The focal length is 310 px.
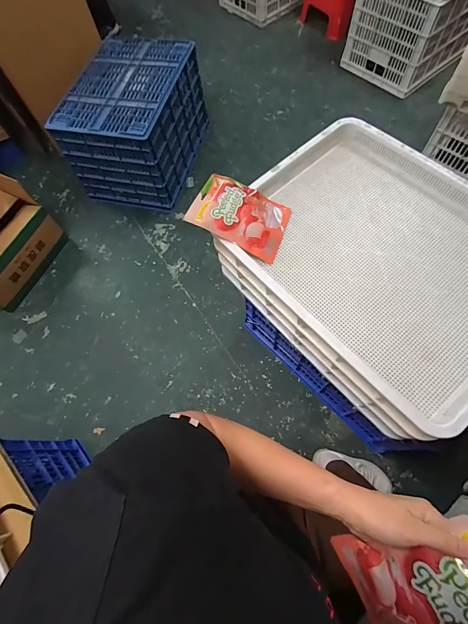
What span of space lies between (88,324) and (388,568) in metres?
1.321

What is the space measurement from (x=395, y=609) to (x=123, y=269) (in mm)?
1417

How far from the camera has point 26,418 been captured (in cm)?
122.8

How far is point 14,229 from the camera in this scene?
1.316 metres

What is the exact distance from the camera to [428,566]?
0.329 m

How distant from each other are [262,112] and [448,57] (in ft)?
3.457

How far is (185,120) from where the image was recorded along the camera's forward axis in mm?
1495

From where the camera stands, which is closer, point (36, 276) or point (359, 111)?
point (36, 276)

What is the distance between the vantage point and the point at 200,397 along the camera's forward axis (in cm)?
120.0

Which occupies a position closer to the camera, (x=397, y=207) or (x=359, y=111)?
(x=397, y=207)

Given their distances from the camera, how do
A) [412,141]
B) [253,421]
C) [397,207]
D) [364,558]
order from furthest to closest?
[412,141] → [253,421] → [397,207] → [364,558]

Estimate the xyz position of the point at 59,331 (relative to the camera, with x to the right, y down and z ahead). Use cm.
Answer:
(-76.0, 8.4, 136.0)

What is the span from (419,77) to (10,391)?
2.530 metres

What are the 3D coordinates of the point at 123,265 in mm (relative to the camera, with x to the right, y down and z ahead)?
(-521, -220, 1474)

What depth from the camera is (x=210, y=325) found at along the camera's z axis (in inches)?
52.32

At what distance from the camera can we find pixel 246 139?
5.700 feet

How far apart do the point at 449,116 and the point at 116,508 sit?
1.627m

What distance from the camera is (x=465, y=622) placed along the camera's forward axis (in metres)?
0.300

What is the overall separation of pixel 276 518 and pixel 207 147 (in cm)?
175.2

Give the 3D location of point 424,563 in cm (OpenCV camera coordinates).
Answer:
(20.2, 26.7, 33.2)

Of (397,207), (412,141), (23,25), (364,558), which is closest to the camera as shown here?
(364,558)

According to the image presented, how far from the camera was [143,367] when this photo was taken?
1270 mm

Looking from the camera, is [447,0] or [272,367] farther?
[447,0]
